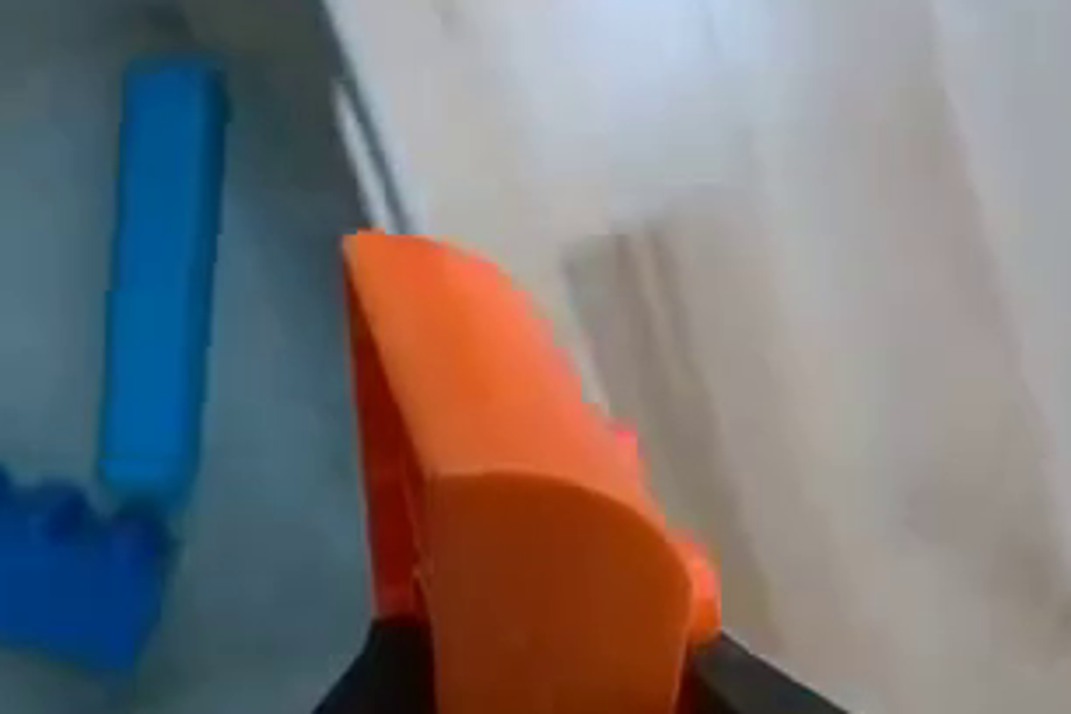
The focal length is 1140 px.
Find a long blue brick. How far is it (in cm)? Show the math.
Pixel: (173, 85)
Edge pixels: (145, 501), (178, 57)
Size in pixels = √((178 - 145)² + (501 - 57)²) = 445 px
Real size ≈ 7.8 cm
Depth = focal length × real size / size in pixels = 1140 × 7.8 / 445 = 20.0 cm
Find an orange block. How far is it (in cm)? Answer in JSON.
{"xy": [547, 572], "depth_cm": 8.5}
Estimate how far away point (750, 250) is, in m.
0.235
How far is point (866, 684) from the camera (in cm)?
25.4
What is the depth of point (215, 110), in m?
0.202
